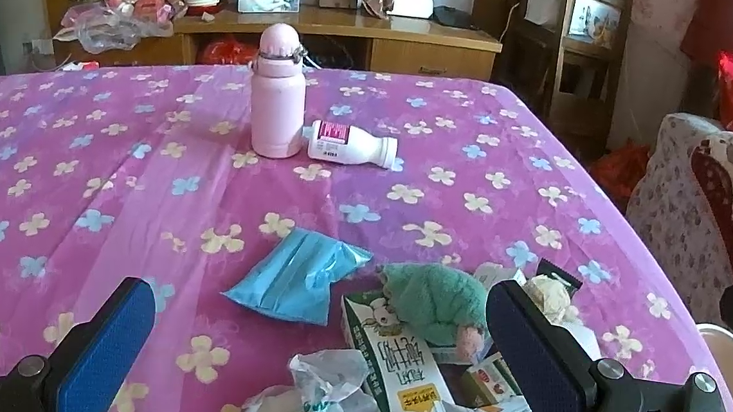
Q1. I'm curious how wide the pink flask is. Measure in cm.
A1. Looks like 6.7 cm.

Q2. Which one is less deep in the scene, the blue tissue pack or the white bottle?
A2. That would be the blue tissue pack.

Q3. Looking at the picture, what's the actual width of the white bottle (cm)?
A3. Close to 5.0 cm.

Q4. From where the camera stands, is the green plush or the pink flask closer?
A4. Looks like the green plush.

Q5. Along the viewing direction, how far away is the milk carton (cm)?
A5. Somewhere near 22.9 cm.

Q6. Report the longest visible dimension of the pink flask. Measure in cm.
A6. It's 17.0 cm long.

